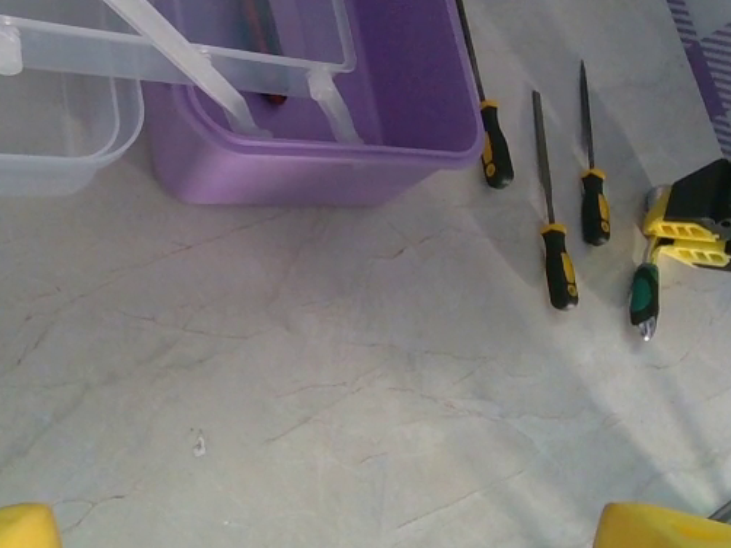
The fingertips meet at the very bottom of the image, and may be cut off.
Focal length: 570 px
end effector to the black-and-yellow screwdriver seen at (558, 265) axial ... 29.1 cm
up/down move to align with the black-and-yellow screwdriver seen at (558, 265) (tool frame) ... 6.3 cm down
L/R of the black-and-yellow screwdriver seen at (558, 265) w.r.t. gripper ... right
